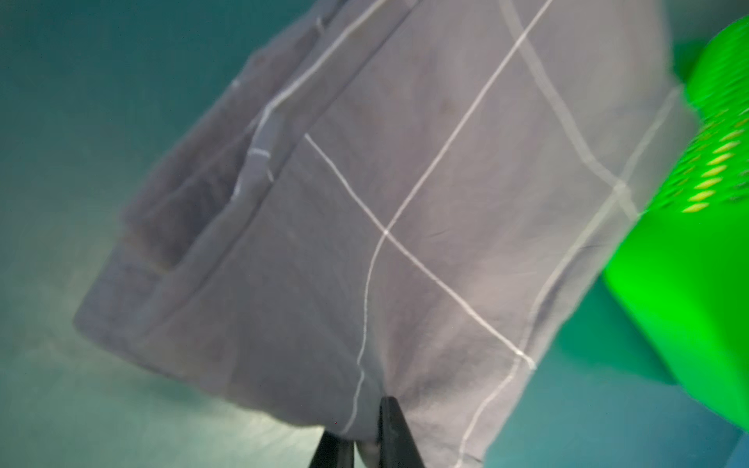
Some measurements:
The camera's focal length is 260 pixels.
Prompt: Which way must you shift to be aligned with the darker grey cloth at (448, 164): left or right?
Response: right

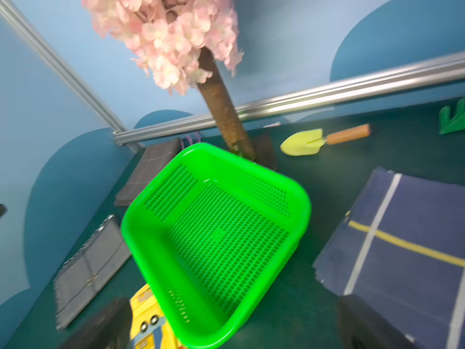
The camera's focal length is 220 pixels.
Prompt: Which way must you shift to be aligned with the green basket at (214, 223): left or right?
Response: left

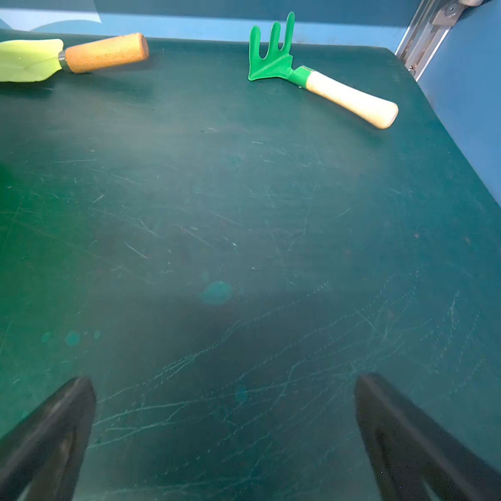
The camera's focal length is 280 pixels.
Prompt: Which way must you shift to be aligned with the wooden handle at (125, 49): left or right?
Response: left

